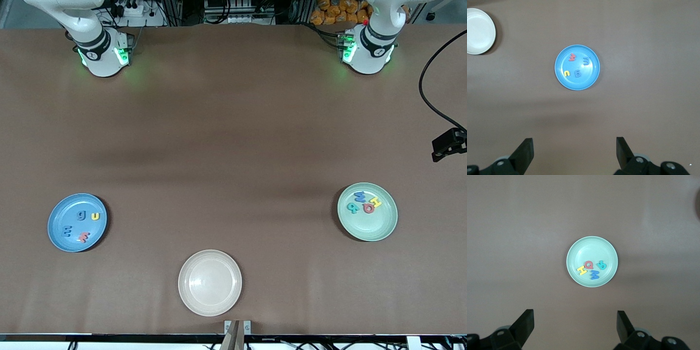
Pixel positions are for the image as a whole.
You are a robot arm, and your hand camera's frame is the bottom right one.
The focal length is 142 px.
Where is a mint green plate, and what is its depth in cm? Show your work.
Location: (591, 249)
Endpoints: (573, 243), (610, 279)
Apparent span = √((610 - 573)² + (279 - 243)²) = 52 px
Physical span ≈ 20.0 cm
Distance = focal length × physical span / apparent span = 142 × 20.0 / 52 = 54.6 cm
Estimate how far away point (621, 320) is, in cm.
13.1
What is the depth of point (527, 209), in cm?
55.3
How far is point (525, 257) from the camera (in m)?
0.574
